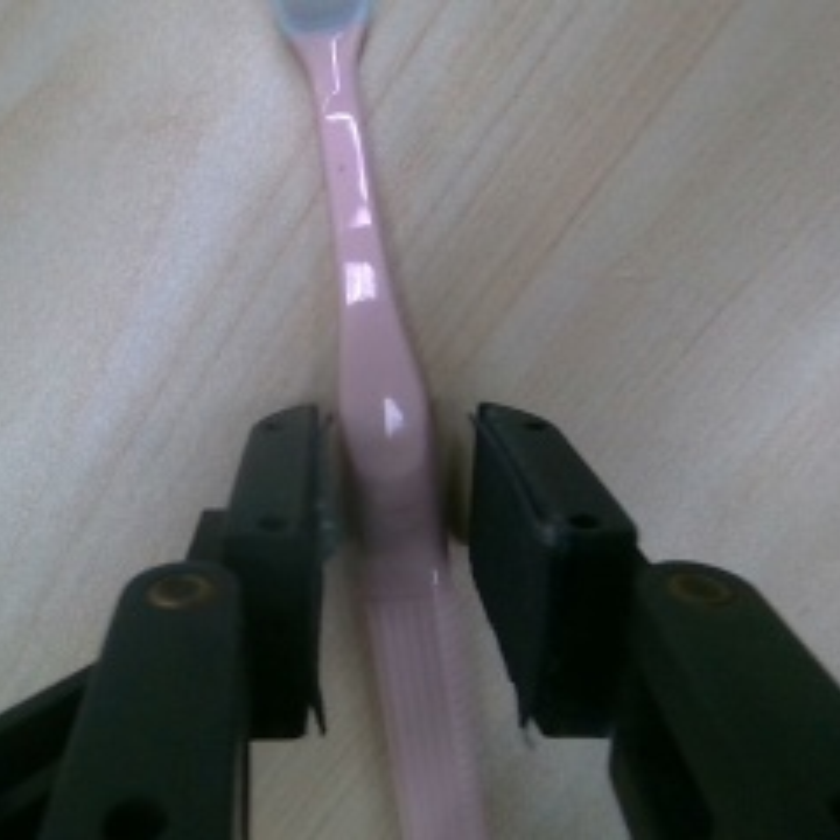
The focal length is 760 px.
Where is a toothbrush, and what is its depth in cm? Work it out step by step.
Location: (379, 386)
Opposite edges: (342, 425), (429, 412)
Size in the image = sqrt((429 - 342)^2 + (425 - 412)^2) = 88 px
Actual size ≈ 1.1 cm
Depth = focal length * actual size / size in the image = 760 * 1.1 / 88 = 9.5 cm
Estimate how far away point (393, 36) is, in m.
0.10
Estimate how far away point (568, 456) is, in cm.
8.1
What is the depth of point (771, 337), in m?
0.11
